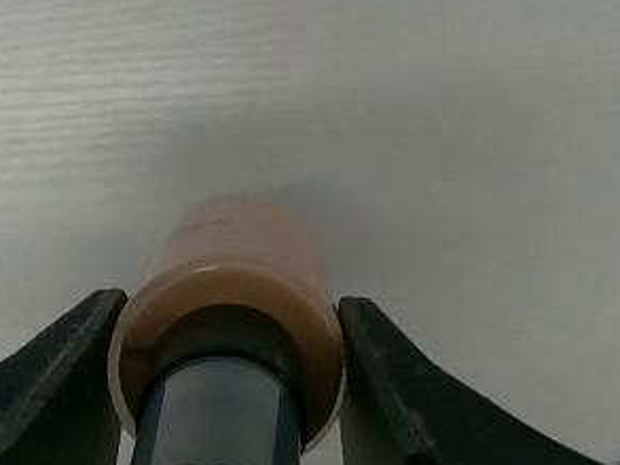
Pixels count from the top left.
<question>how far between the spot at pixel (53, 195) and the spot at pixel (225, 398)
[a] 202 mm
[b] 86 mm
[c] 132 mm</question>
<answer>c</answer>
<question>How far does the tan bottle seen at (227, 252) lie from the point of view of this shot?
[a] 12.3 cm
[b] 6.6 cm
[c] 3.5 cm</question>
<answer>a</answer>
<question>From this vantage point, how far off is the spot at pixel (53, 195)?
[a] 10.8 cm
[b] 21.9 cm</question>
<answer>b</answer>
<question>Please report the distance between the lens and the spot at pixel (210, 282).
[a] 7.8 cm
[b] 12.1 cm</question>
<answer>b</answer>
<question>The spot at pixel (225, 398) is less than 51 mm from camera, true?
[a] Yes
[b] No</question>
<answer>b</answer>
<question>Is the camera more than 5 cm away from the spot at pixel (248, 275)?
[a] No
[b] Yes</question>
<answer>b</answer>
